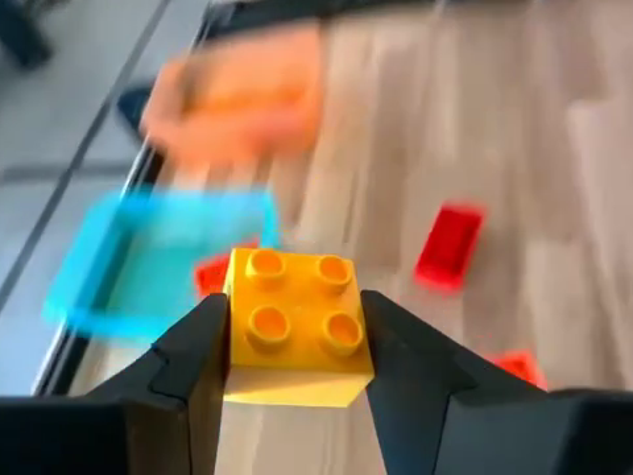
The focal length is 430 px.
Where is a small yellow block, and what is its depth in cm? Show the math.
Position in the image: (294, 323)
Edges: (298, 253), (298, 405)
Span in the image = 405 − 253 = 152 px
Real span ≈ 3.4 cm
Depth = focal length × real span ÷ span in the image = 430 × 3.4 ÷ 152 = 9.6 cm
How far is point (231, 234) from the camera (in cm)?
41.4
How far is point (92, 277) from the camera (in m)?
0.404
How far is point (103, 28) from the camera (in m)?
3.095
